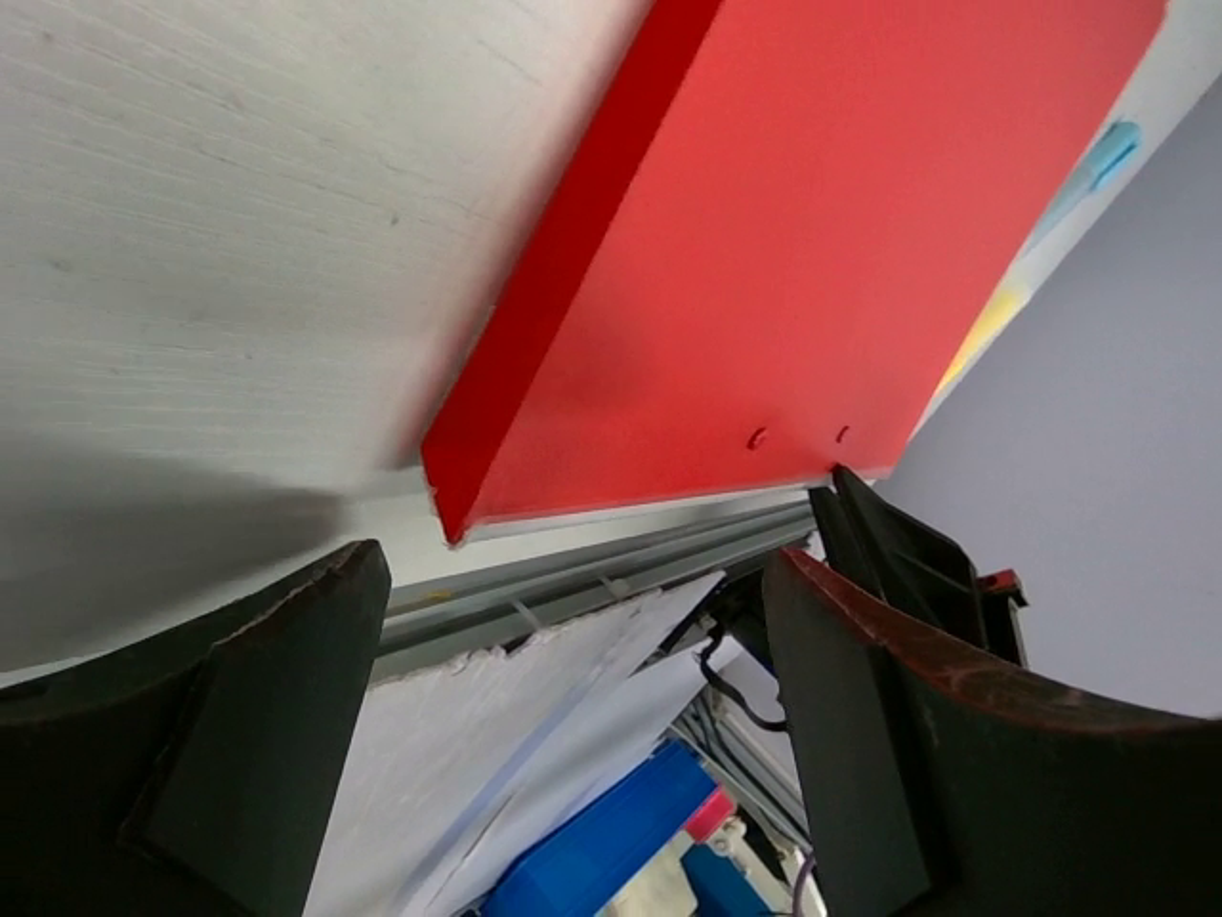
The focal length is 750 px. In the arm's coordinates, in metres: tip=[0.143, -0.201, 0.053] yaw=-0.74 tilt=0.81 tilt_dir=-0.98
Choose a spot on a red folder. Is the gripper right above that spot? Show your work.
Red folder: pixel (804, 186)
Where the gripper would land: (515, 499)
Error right in the image ~ 0.090 m
Error up in the image ~ 0.024 m
Image right, in the arm's axes = (cos(yaw), sin(yaw)) = (cos(-0.74), sin(-0.74)) = (0.738, -0.674)
Image up, in the arm's axes = (-sin(yaw), cos(yaw)) = (0.674, 0.738)
Move = error right * image right + error up * image up = 0.090 * (0.738, -0.674) + 0.024 * (0.674, 0.738) = (0.083, -0.043) m
New position = tip + move = (0.143, -0.201) + (0.083, -0.043) = (0.226, -0.244) m
Distance to move = sqrt(0.083**2 + (-0.043)**2) = 0.093 m
Lined up (within 0.02 m)? 0.093 >= 0.02, so no
